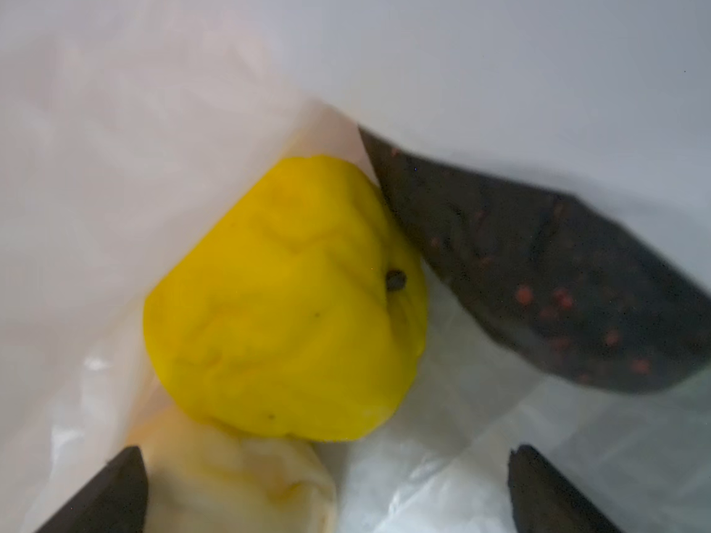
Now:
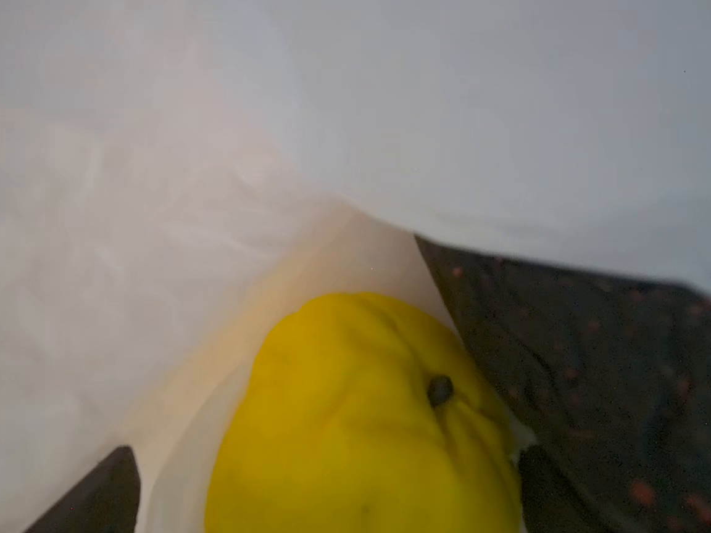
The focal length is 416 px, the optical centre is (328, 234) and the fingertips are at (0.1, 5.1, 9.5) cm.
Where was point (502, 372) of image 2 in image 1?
[426, 227]
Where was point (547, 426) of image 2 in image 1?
[459, 264]
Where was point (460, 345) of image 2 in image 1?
[401, 230]
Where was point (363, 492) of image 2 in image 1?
[317, 303]
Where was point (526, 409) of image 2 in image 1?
[443, 253]
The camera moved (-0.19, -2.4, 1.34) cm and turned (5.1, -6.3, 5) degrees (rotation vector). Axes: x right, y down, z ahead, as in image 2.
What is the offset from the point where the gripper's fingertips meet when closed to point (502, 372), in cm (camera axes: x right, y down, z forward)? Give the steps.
In image 1: (426, 227)
Lens distortion: small
Corrected for the turn = (426, 227) rotated by (-5.1, 6.3, -5) degrees = (477, 254)
Shift in y = 254 − 372 = -118 px
Pixels from centre = 254 − 234 = 20 px
Depth = (focal length × move down − pixels from centre × move ahead) ÷ shift = (416 × (-2.4) − 20 × 1.34) ÷ (-118) = (-998.4 − 26.8) ÷ (-118) = -1025.2 ÷ (-118) = 8.7 cm
Right of the camera ≈ 3.6 cm
Down from the camera ≈ 2.7 cm
Offset = (right, down, depth) − fingertips = (3.6, 2.7, 8.7) − (0.1, 5.1, 9.5) = (3.5, -2.4, -0.8) cm
Between the fingers? no
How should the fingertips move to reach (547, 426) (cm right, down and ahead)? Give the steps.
In image 1: (459, 264)
Lens distortion: small
Corrected for the turn = (459, 264) rotated by (-5.1, 6.3, -5) degrees = (517, 289)
Shift in y = 289 − 426 = -137 px
Pixels from centre = 289 − 234 = 55 px
Depth = (focal length × move down − pixels from centre × move ahead) ÷ shift = (416 × (-2.4) − 55 × 1.34) ÷ (-137) = (-998.4 − 73.7) ÷ (-137) = -1072.1 ÷ (-137) = 7.8 cm
Right of the camera ≈ 4.1 cm
Down from the camera ≈ 3.4 cm
Offset = (right, down, depth) − fingertips = (4.1, 3.4, 7.8) − (0.1, 5.1, 9.5) = (4.0, -1.7, -1.7) cm
Between the fingers? no
